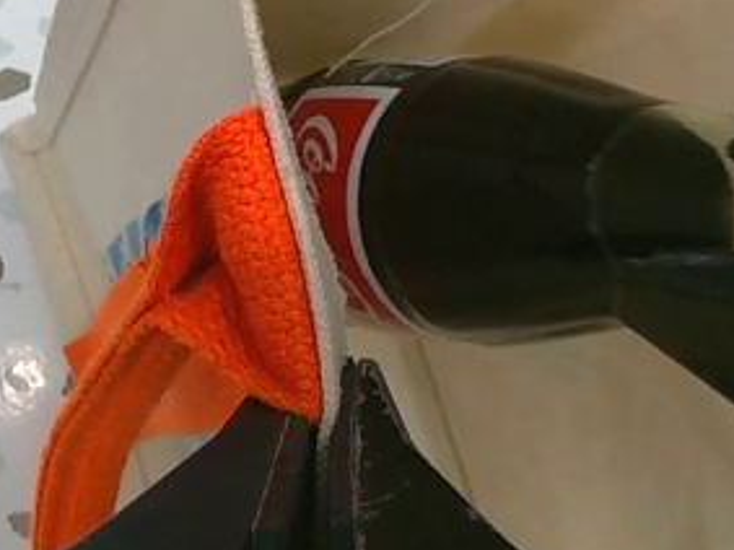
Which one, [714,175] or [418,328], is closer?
[714,175]

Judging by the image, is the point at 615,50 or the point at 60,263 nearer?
the point at 615,50

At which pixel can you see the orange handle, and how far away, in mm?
(219, 291), 125 mm

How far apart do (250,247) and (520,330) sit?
0.067m

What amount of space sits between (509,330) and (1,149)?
0.248 metres

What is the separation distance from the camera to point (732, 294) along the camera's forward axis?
0.387 feet

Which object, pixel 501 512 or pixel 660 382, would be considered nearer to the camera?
pixel 660 382

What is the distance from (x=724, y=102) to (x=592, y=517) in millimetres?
158

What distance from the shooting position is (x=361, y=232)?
183mm

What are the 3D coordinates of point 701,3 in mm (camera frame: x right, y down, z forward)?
(77, -63, 228)

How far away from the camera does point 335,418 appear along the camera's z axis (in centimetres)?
11.5

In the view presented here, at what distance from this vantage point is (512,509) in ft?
1.197

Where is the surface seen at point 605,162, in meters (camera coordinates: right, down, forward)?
(0.035, -0.017, 0.146)

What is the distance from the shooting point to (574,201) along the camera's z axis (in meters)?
0.149

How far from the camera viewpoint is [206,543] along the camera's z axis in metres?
0.081

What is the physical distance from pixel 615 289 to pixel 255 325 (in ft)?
0.174

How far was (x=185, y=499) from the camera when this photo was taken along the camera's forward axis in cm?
9.1

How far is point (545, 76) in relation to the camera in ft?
0.553
